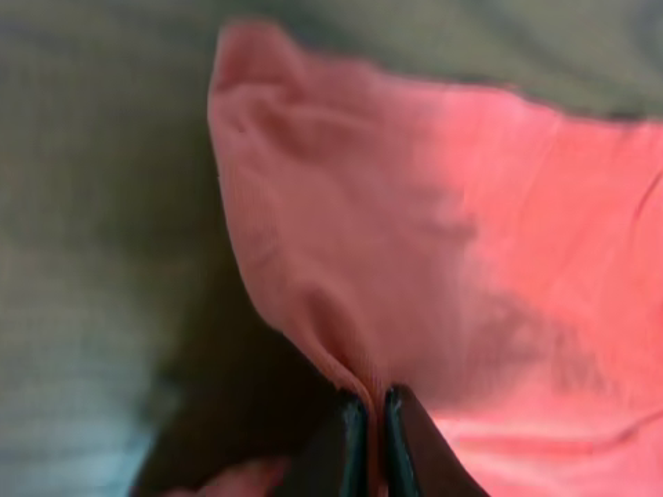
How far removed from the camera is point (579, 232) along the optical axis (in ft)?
0.59

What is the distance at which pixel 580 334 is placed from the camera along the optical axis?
18.1 cm

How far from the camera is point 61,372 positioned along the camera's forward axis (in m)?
0.14

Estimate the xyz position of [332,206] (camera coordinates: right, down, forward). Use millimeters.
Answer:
(1, -14, 153)

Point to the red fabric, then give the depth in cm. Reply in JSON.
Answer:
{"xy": [484, 249], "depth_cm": 17.0}

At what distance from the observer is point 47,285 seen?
0.452 feet

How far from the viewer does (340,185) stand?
15.5 centimetres

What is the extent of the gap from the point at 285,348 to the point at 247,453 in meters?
0.04

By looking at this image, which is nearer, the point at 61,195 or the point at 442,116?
the point at 61,195

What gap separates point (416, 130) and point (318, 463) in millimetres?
130

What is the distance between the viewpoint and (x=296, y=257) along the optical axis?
0.15 meters

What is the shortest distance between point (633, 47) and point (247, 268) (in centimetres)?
19.6

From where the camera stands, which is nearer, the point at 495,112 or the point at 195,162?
the point at 195,162

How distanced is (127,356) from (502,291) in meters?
0.13

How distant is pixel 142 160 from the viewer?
144 mm

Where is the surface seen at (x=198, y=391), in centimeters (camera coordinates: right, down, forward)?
(-4.2, 4.5, 14.6)

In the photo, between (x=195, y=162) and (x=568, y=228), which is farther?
(x=568, y=228)

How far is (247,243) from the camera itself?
0.15 metres
